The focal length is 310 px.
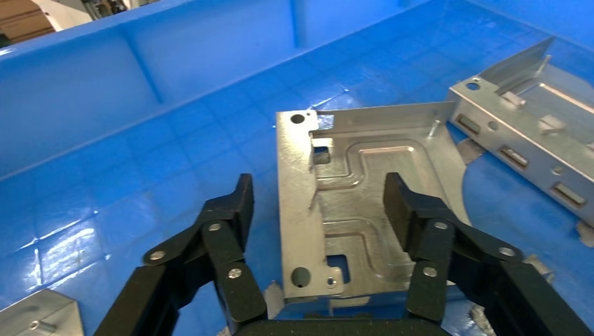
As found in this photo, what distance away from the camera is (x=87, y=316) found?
19.9 cm
